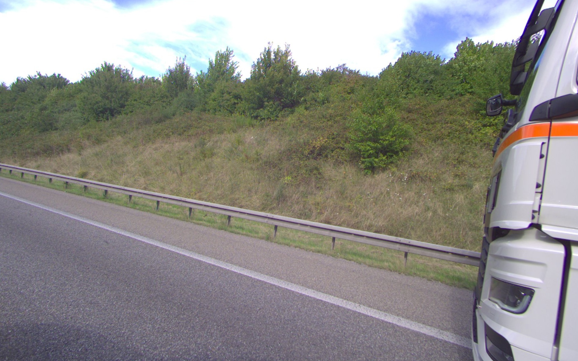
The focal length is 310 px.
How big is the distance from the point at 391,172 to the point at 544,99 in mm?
13729

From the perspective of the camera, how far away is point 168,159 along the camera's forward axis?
22.6m

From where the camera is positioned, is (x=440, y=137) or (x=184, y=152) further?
(x=184, y=152)

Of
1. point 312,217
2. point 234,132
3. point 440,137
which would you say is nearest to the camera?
point 312,217

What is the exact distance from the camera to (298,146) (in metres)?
18.6

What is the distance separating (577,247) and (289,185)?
47.2 ft

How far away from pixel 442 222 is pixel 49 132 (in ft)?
134

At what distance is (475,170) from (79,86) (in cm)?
5551

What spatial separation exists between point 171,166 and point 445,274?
54.3ft

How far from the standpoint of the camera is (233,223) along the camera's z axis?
12923 millimetres

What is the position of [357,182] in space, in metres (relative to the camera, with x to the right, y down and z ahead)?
(3.31, 0.11, 14.98)

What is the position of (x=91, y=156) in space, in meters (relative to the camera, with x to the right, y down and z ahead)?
(-16.53, -1.88, 25.88)

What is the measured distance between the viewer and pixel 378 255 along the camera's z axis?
9891 mm

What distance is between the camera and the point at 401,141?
15083mm

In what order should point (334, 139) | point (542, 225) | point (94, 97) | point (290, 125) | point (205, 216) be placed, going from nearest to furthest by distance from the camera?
point (542, 225), point (205, 216), point (334, 139), point (290, 125), point (94, 97)

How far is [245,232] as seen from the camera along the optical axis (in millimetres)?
9983

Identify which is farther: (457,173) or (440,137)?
(440,137)

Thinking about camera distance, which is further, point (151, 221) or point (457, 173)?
point (457, 173)

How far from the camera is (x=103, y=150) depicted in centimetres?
2623

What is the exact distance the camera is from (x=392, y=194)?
13337 millimetres

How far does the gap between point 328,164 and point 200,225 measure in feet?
29.1

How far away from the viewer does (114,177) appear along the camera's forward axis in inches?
821

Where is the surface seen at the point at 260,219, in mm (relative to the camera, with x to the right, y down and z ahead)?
(-890, 1196, 9733)
